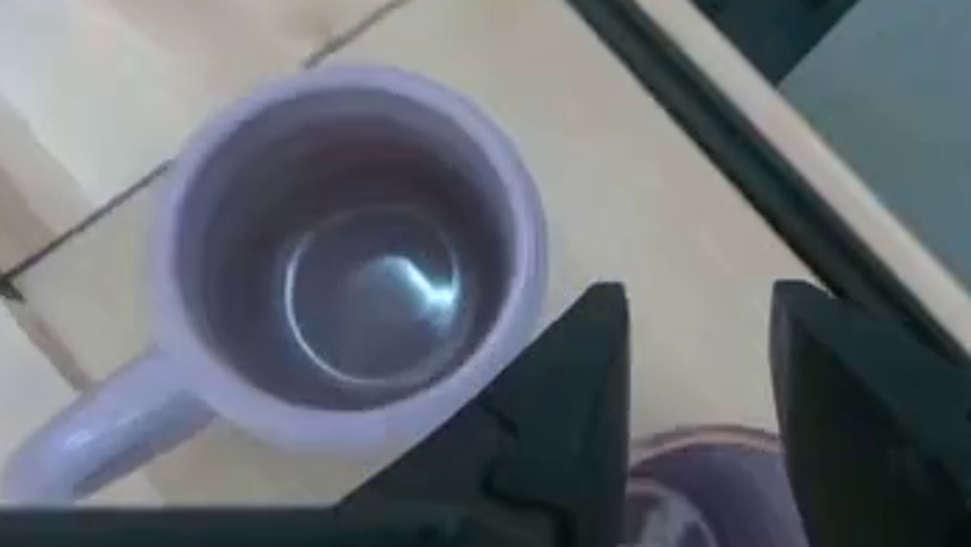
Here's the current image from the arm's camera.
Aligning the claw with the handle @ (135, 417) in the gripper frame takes 0.108 metres to the left and 0.058 metres down.
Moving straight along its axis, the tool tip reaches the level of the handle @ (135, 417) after 0.058 metres.
